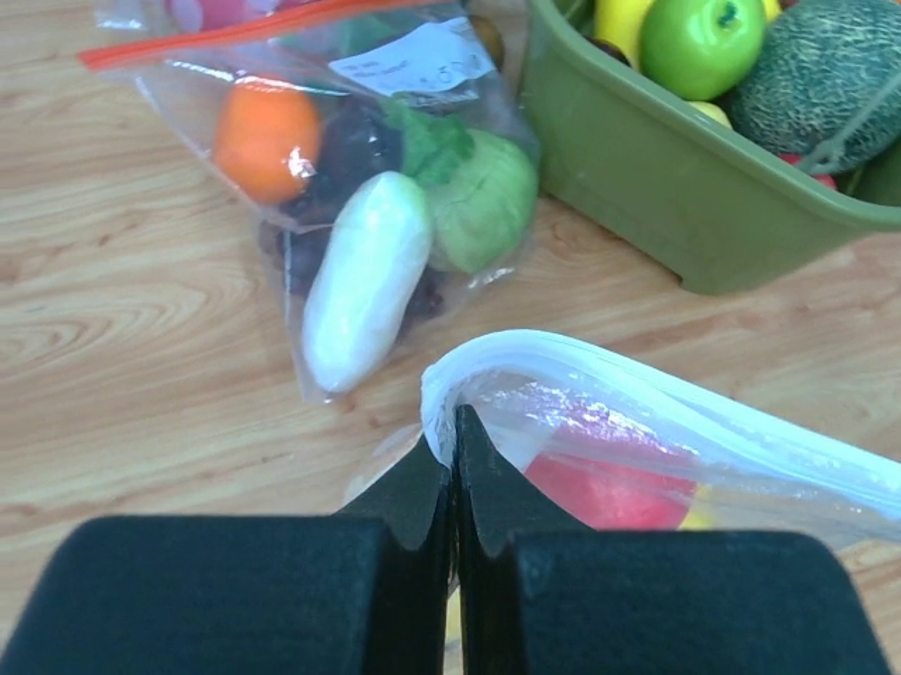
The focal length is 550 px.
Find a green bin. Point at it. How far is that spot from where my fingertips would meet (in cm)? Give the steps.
Where the fingertips would meet: at (455, 417), depth ≈ 14.9 cm
Green bin: at (696, 196), depth ≈ 31.8 cm
Forward = object depth − fingertip depth = 31.8 − 14.9 = 16.9 cm
Right of the fingertips ≈ 13.9 cm
Down from the fingertips ≈ -10.5 cm
Distance = √(forward² + right² + down²) = √(16.9² + 13.9² + (-10.5)²) = 24.3 cm
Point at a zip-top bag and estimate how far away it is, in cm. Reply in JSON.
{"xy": [361, 120], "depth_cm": 30.7}
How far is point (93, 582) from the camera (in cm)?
3.0
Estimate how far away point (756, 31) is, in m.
0.345
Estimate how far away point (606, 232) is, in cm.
43.9
